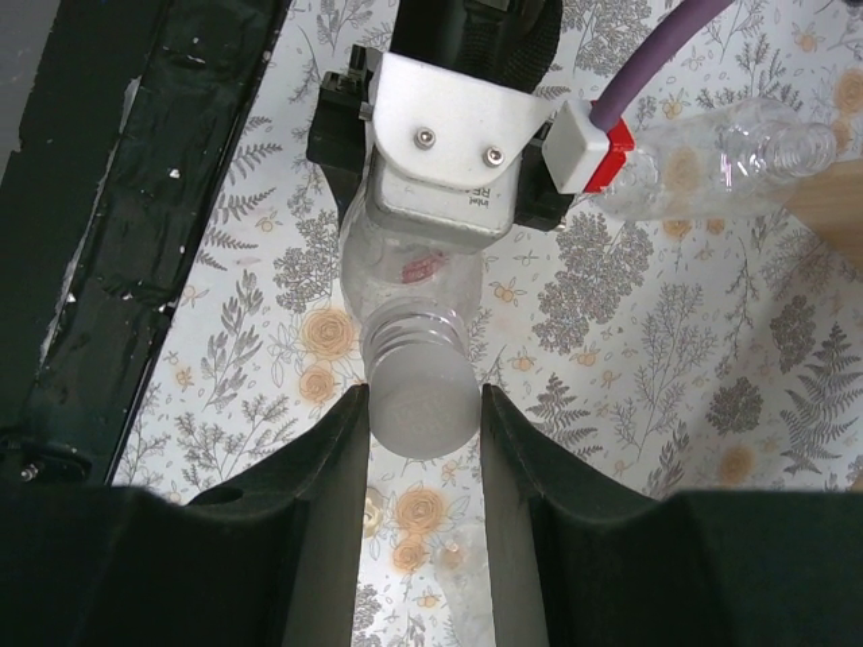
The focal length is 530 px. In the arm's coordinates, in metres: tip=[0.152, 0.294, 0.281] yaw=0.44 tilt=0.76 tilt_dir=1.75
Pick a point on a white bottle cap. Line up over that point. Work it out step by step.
White bottle cap: pixel (422, 399)
Going straight down, the gripper lands at: (427, 397)
Gap right in the picture ≈ -0.003 m
Gap up in the picture ≈ 0.001 m
Picture right, in the arm's axes = (cos(yaw), sin(yaw)) = (cos(0.44), sin(0.44)) = (0.905, 0.426)
Picture up, in the arm's axes = (-sin(yaw), cos(yaw)) = (-0.426, 0.905)
Move = gap right × picture right + gap up × picture up = -0.003 × (0.905, 0.426) + 0.001 × (-0.426, 0.905) = (-0.003, 0.000) m
New position = tip + move = (0.152, 0.294) + (-0.003, 0.000) = (0.149, 0.294) m
Length of the move = √((-0.003)² + 0.000²) = 0.003 m
Lined up already (within 0.02 m)? 0.003 < 0.02, so yes
